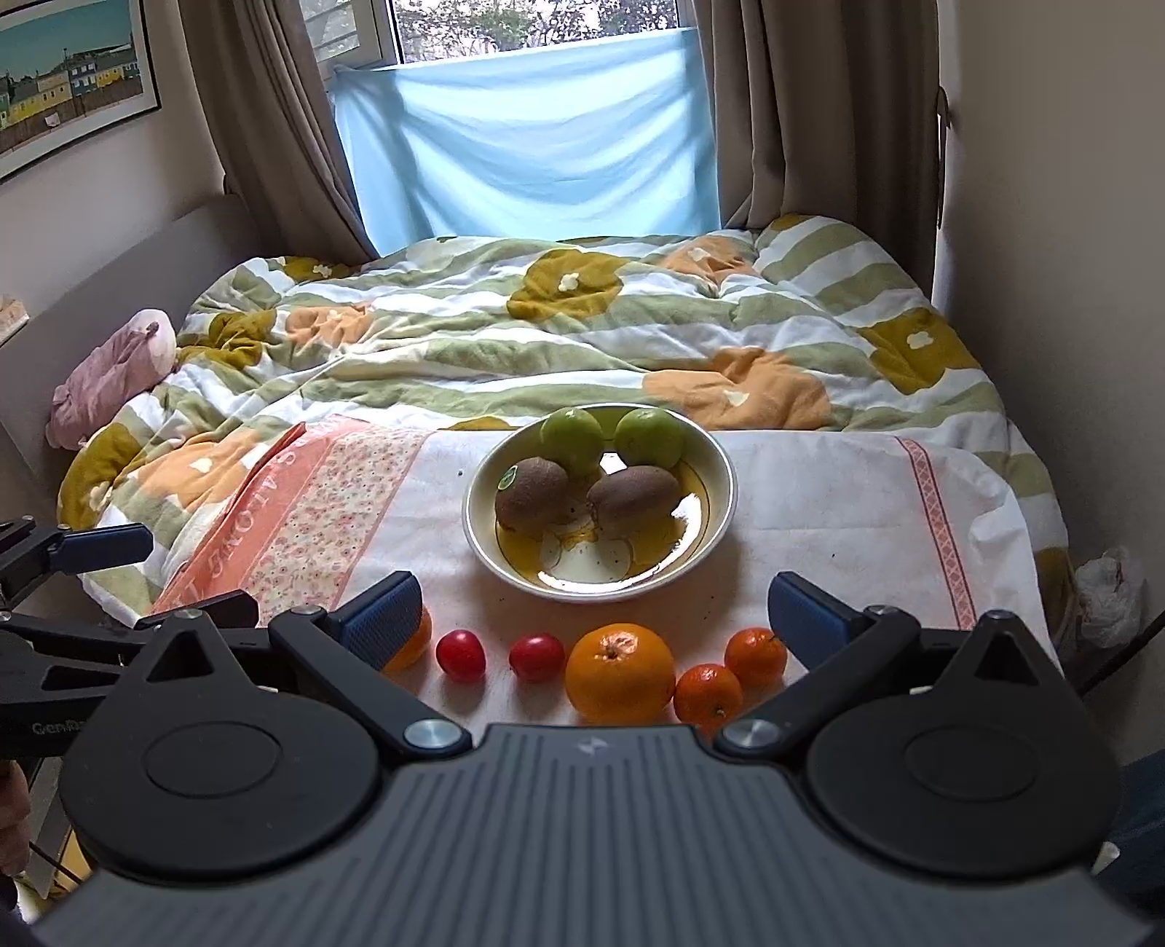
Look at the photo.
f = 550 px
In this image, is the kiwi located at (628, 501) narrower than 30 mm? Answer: no
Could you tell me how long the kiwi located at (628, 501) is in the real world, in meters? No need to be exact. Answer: approximately 0.07 m
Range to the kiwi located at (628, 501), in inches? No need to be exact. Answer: approximately 15 in
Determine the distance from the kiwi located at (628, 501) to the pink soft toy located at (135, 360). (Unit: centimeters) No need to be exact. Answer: approximately 118 cm
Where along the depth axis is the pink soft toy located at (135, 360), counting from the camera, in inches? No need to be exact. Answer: approximately 35 in
